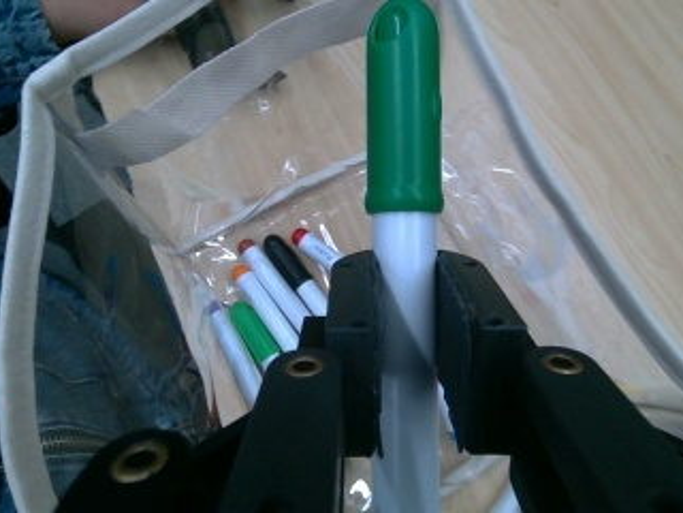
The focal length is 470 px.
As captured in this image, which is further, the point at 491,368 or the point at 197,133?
the point at 197,133

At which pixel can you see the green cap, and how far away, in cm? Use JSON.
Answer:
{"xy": [404, 110], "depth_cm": 10.6}

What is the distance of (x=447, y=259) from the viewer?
104 millimetres

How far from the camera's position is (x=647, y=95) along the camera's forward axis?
0.395 m

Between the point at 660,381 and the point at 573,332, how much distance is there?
7.1 centimetres

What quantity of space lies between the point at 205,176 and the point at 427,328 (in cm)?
31.0

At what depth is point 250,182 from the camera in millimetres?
373

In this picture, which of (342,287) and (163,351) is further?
(163,351)

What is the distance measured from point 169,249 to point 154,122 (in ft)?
0.537

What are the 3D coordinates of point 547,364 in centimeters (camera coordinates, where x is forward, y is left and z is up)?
(7.0, -3.2, -1.7)

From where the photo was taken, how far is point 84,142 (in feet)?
0.621

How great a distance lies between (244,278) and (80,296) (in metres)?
0.157

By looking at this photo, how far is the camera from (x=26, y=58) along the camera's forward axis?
365 mm

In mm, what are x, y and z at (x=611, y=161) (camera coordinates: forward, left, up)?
(377, -227, 80)

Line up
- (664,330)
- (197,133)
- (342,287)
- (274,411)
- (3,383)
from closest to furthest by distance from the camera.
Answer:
1. (274,411)
2. (342,287)
3. (3,383)
4. (197,133)
5. (664,330)

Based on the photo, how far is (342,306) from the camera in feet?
0.272

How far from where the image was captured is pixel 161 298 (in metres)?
0.353

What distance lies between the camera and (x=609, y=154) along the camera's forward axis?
0.379 metres
